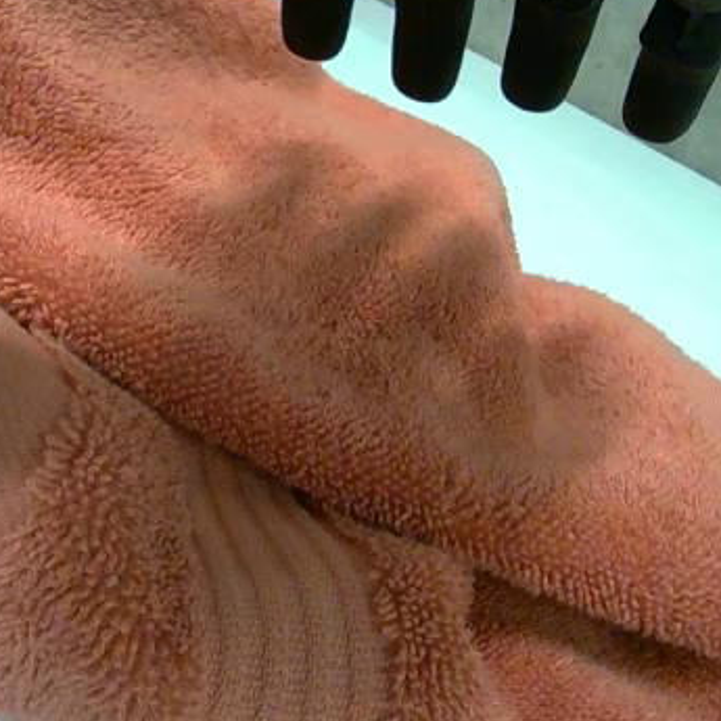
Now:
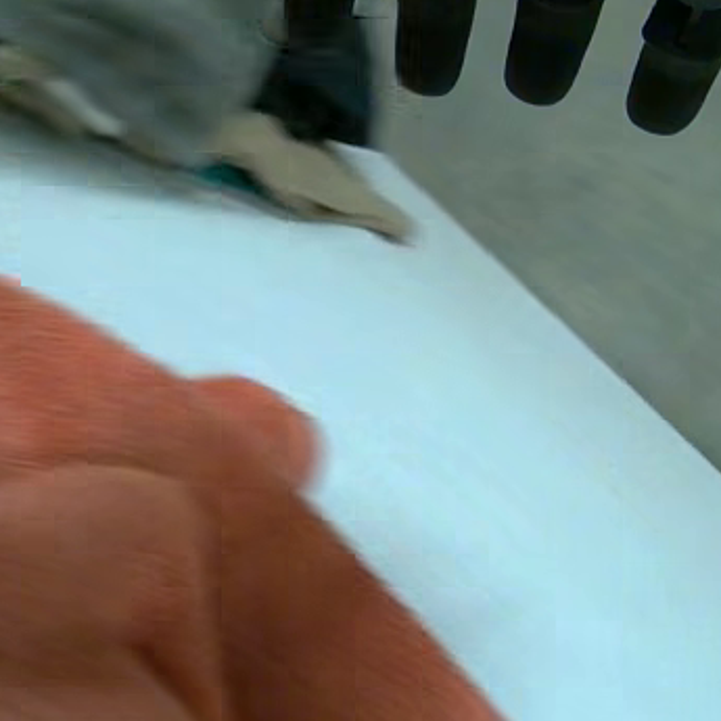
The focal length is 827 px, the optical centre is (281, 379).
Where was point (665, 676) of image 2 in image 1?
[689, 281]
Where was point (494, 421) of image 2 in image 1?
[479, 128]
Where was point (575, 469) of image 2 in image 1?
[558, 157]
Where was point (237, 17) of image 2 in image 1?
out of view
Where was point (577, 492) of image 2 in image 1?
[568, 171]
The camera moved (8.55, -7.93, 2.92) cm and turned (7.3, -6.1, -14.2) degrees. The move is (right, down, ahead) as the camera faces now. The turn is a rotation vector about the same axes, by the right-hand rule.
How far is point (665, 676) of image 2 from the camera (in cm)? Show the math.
In image 1: (689, 281)
Lens distortion: small
With the camera's turn undone = (689, 281) rotated by (-7.3, 6.1, 14.2) degrees = (804, 504)
Parallax in y = 504 - 676 = -172 px
Pixels from centre = 504 - 379 = 125 px
Depth = (focal length · move down - pixels from centre · move ahead) / parallax = (827 · (-7.93) - 125 · 2.92) / (-172) = (-6558.11 - 365) / (-172) = -6923.11 / (-172) = 40.3 cm
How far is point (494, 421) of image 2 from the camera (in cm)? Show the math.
In image 1: (479, 128)
Lens distortion: small
With the camera's turn undone = (479, 128) rotated by (-7.3, 6.1, 14.2) degrees = (611, 299)
Parallax in y = 299 - 421 = -122 px
Pixels from centre = 299 - 379 = -80 px
Depth = (focal length · move down - pixels from centre · move ahead) / parallax = (827 · (-7.93) - (-80) · 2.92) / (-122) = (-6558.11 - (-233.6)) / (-122) = -6324.51 / (-122) = 51.8 cm
